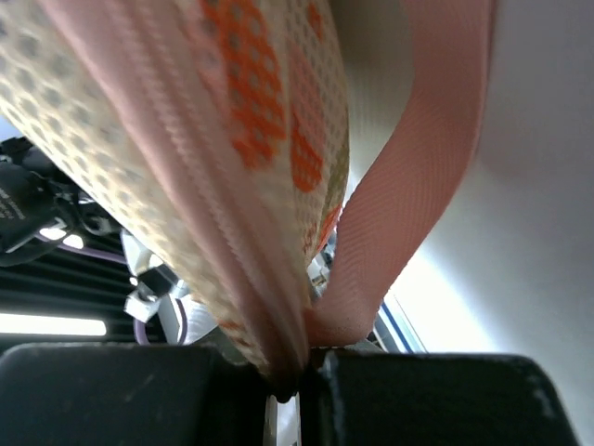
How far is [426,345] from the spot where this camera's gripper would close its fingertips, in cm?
18.9

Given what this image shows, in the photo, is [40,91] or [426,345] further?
[426,345]

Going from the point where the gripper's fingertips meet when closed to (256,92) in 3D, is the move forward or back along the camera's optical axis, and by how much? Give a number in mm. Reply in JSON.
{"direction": "back", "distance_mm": 85}

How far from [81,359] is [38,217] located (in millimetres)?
293

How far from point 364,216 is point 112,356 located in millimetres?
60

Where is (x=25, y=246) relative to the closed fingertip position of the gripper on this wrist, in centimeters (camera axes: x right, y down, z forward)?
(-20.8, -0.6, 11.9)

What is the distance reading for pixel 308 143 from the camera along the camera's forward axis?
3.20 inches

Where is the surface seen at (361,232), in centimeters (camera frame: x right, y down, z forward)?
(1.2, 0.1, 8.4)

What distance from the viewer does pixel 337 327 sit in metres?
0.081

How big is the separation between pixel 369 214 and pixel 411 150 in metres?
0.017

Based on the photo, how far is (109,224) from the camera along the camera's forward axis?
0.278m

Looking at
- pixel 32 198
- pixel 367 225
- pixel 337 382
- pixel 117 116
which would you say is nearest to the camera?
pixel 337 382

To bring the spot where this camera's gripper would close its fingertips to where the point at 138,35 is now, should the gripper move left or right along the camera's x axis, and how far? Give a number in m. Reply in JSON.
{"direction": "left", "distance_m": 0.020}

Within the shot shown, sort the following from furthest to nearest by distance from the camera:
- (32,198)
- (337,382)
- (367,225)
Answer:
(32,198), (367,225), (337,382)

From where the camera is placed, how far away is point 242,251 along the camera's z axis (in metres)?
0.066

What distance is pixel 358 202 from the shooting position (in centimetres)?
8.4

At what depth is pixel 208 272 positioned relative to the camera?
0.068 meters

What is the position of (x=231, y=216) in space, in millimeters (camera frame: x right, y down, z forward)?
(-13, -2, 64)

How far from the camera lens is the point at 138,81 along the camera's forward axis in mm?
53

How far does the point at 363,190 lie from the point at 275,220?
24 mm

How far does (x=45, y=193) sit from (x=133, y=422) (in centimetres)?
30.6

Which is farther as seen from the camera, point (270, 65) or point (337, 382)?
point (270, 65)

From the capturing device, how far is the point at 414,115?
0.263 ft

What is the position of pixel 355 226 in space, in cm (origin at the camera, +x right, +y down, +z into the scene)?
(1.1, 0.0, 8.4)

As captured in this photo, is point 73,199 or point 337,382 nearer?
point 337,382

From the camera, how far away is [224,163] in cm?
6.1
